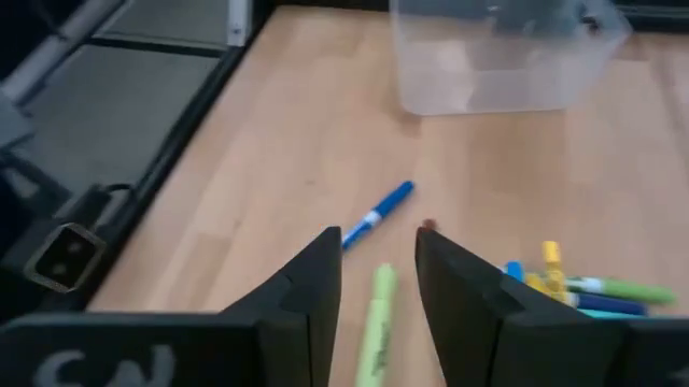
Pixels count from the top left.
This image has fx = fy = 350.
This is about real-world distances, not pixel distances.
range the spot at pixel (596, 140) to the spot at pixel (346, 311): 29.2 centimeters
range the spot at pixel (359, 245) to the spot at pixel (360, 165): 8.5 centimeters
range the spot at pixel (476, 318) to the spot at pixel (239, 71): 43.5 centimeters
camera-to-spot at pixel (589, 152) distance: 32.9 centimeters
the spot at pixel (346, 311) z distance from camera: 26.2 centimeters
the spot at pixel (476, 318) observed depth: 6.7 centimeters
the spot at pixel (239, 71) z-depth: 43.2 centimeters
